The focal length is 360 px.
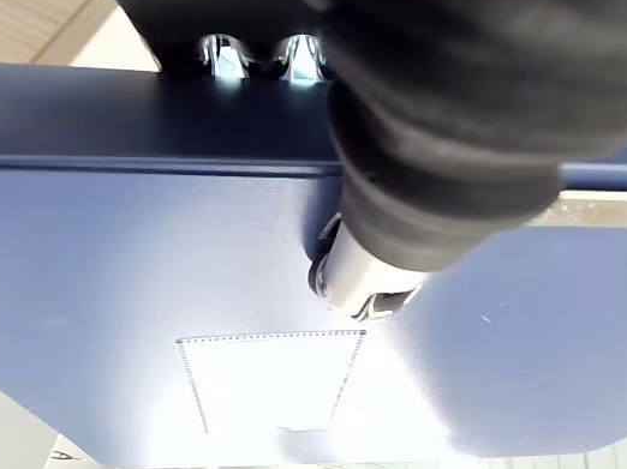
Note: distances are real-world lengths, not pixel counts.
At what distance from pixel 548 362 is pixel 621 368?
1.26 inches

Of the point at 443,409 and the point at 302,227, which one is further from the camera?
the point at 443,409

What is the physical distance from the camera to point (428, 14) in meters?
0.040

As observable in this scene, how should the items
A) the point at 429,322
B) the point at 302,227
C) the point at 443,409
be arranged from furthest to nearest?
the point at 443,409, the point at 429,322, the point at 302,227

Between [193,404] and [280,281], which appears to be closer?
[280,281]

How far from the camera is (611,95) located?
4.4 cm

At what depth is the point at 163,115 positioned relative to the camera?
7.7cm

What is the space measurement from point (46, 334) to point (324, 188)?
0.104 m

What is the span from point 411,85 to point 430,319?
0.340ft

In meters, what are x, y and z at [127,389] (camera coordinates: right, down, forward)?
(-0.075, 0.063, 0.151)

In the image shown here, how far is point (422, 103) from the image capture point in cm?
4.6

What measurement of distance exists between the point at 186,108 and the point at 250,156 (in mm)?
19

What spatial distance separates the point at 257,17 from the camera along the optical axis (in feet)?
0.212

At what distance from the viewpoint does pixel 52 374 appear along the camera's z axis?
13.9 centimetres

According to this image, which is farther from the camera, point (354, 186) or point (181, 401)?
point (181, 401)

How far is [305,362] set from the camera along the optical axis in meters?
0.147

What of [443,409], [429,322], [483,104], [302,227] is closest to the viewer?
[483,104]

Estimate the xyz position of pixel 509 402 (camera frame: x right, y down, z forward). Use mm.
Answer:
(110, 94, 205)

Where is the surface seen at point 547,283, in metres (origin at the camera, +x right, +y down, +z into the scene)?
(0.077, 0.016, 0.120)

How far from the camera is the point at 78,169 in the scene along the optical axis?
7.4 cm

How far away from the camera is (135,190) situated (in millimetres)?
78

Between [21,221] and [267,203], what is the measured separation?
5.6 cm

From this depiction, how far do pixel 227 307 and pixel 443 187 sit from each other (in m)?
0.082
